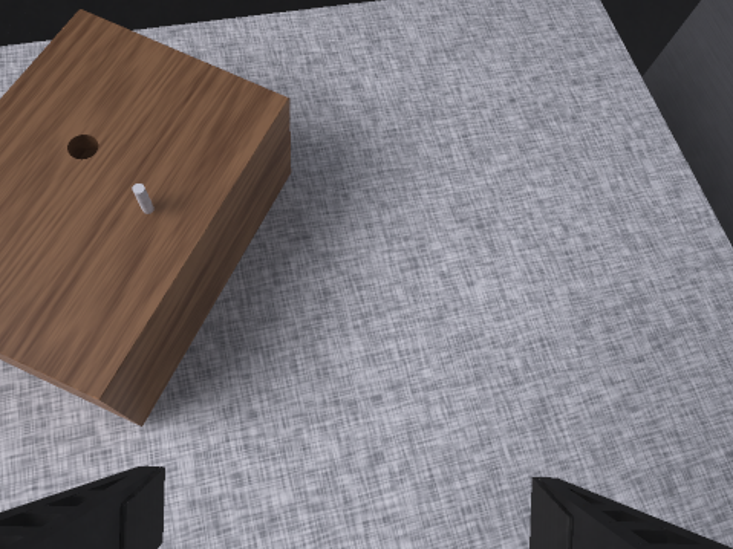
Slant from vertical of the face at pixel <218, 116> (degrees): 90 degrees
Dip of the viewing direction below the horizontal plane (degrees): 66 degrees
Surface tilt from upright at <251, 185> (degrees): 0 degrees
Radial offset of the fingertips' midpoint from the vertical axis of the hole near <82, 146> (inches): 8 in
